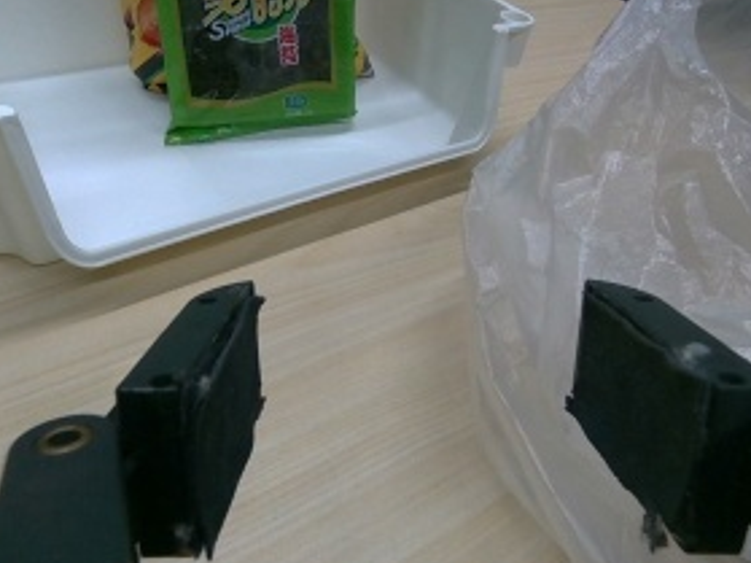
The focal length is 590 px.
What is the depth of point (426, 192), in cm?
33.0
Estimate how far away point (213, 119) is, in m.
0.321
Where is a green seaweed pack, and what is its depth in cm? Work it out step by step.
Position in the image: (257, 12)
Endpoints: (165, 51), (353, 51)
Size in pixels = 353 - 165 = 188 px
Real size: about 10.3 cm
Distance from the camera = focal length * real size / size in pixels = 590 * 10.3 / 188 = 32.3 cm
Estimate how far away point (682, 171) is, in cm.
15.6
